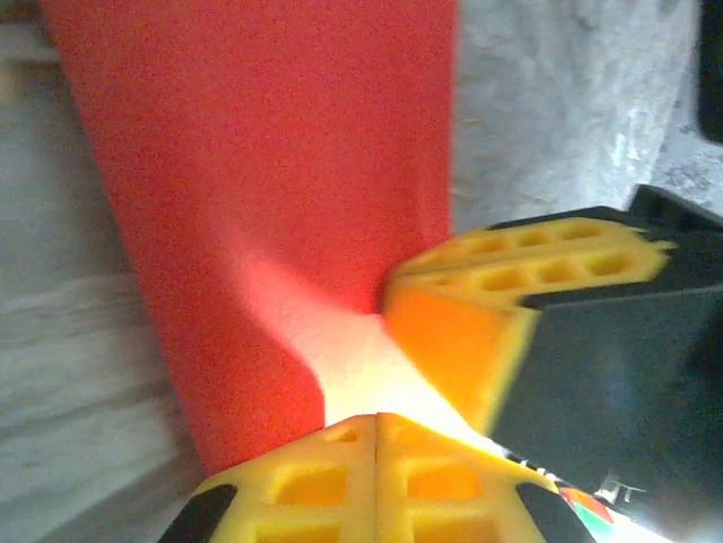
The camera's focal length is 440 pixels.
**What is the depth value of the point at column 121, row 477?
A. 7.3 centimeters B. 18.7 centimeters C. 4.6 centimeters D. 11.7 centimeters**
A

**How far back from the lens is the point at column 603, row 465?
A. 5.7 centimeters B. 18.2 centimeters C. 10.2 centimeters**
C

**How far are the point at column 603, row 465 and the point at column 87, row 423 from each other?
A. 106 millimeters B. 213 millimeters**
A

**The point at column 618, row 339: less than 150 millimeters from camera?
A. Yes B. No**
A

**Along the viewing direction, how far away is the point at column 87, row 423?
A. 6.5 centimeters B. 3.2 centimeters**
A

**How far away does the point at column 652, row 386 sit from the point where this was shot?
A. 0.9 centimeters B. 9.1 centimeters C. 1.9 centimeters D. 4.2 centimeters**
B

